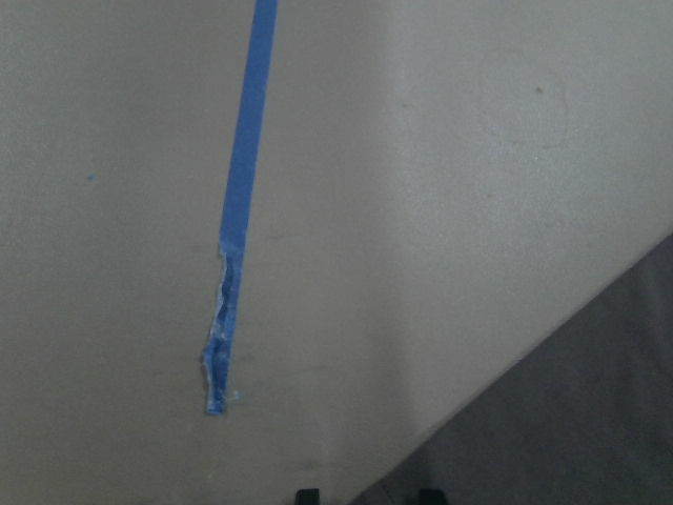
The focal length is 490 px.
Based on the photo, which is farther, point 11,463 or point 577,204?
point 577,204

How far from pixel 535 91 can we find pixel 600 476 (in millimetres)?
154

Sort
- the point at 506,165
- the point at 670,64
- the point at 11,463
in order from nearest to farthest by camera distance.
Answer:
the point at 11,463 < the point at 506,165 < the point at 670,64

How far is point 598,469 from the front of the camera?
0.166 metres

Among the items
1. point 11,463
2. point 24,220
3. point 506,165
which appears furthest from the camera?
point 506,165

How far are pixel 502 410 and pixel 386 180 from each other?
0.312ft

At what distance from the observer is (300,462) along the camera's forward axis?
0.160 metres

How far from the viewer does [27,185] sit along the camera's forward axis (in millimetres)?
184

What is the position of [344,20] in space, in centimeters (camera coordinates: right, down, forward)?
(0.3, -10.5, 21.8)

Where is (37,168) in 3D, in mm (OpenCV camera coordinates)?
(-114, -33, 186)

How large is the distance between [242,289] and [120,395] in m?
0.053

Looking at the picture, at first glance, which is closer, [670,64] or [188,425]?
[188,425]

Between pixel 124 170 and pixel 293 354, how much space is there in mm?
96

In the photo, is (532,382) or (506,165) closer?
(532,382)

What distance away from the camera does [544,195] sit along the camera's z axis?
19.7cm

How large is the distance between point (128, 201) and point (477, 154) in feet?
0.456

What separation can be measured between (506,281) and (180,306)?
0.120 metres

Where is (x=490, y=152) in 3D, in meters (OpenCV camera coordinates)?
(0.063, -0.043, 0.202)

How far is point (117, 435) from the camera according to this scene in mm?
159

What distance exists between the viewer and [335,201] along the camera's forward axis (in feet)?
0.624

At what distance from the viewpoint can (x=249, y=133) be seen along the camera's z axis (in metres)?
0.197

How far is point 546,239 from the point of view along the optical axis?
19.1cm

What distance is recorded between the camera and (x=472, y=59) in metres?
0.216
